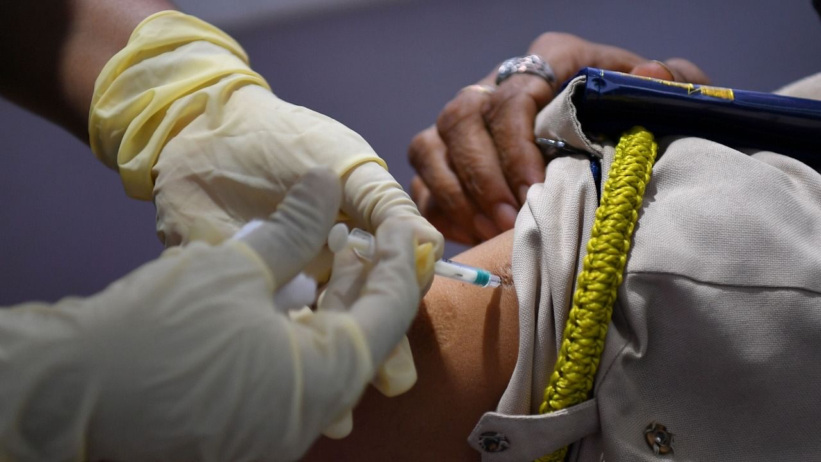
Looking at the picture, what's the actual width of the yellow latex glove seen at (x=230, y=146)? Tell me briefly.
Best guess: 9.6 cm.
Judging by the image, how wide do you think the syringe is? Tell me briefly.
1.1 cm wide.
